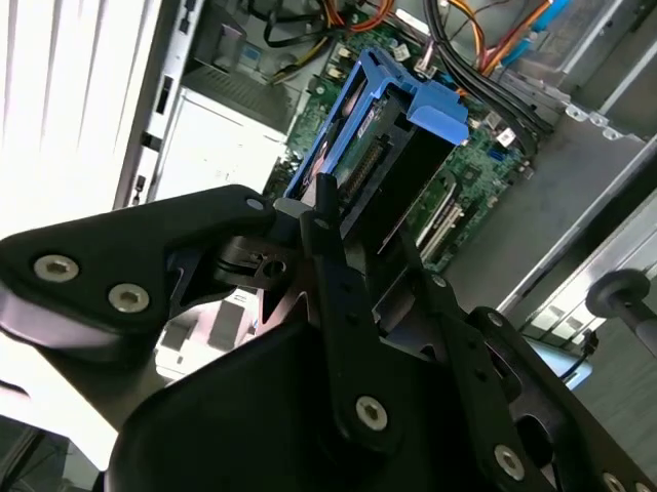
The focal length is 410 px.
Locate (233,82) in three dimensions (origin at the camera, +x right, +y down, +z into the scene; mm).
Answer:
(-80, -137, 343)

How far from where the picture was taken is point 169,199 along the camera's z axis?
9.6cm

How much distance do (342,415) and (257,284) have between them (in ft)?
0.182

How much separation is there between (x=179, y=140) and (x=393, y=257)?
0.224m

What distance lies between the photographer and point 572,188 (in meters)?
0.369

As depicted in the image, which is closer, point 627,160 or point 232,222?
point 232,222

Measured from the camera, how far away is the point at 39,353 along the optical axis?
64mm

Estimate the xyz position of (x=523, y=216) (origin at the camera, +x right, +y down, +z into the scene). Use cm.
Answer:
(20.3, -2.8, 41.9)

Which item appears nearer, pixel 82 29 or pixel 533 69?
pixel 533 69

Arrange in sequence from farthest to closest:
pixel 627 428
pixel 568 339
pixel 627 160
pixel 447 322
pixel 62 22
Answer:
pixel 627 428 > pixel 568 339 > pixel 62 22 > pixel 627 160 > pixel 447 322

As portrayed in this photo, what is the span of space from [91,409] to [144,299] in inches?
0.72

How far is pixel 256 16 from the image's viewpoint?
0.387 metres

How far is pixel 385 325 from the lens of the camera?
0.128 meters

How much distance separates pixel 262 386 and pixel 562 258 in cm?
33.2

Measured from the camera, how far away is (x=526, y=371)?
0.103 m

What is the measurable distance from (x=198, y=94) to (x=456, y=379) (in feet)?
0.870

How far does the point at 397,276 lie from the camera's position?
0.132m

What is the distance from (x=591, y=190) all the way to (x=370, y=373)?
347mm

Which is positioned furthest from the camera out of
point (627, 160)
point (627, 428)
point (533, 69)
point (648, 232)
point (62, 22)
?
point (627, 428)

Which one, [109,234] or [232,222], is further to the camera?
[232,222]

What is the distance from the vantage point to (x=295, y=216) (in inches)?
4.81

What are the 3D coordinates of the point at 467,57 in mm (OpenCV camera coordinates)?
(142, -188, 408)

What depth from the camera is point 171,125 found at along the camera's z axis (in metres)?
0.292
